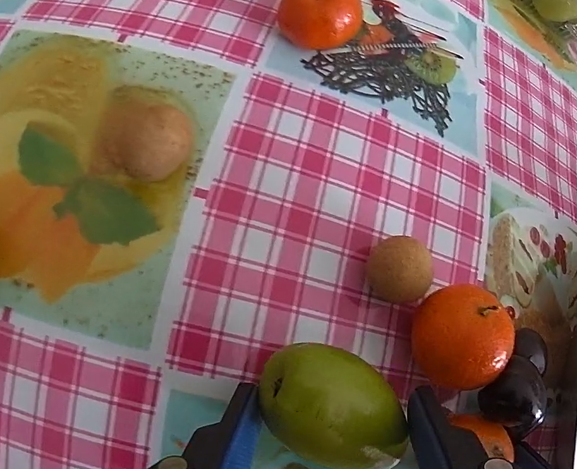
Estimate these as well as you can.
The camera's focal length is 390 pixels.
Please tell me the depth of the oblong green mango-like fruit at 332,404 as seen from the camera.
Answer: about 9.6 centimetres
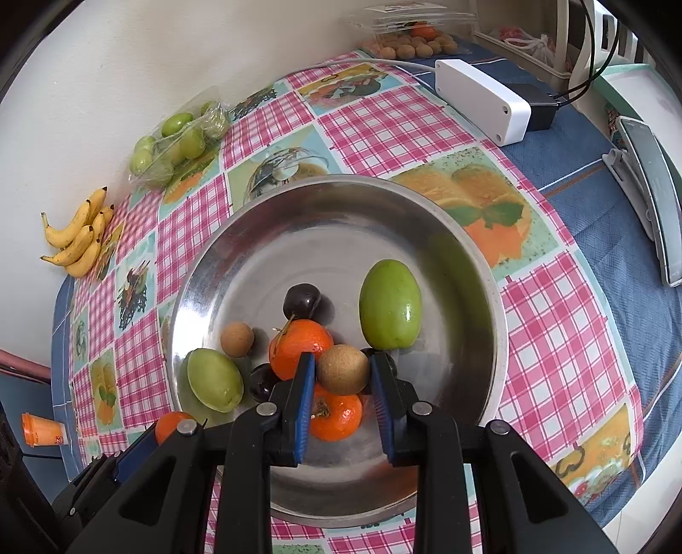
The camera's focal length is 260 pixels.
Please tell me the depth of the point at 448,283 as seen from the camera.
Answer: about 15.3 centimetres
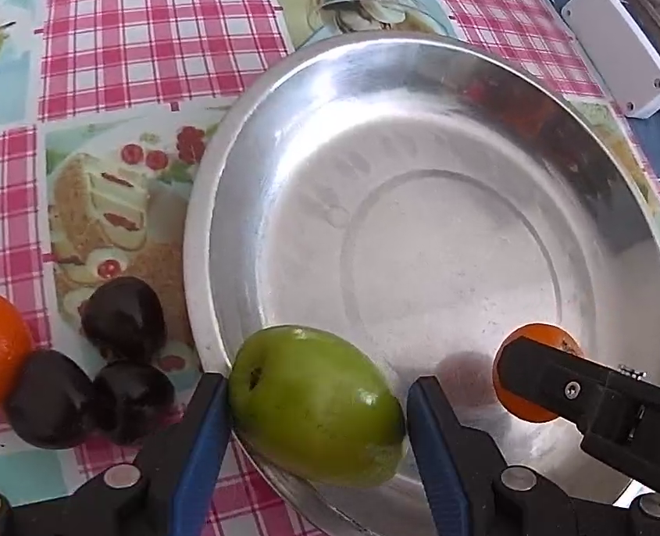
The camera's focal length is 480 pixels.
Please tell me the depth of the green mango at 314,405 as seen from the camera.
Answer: about 10.1 centimetres
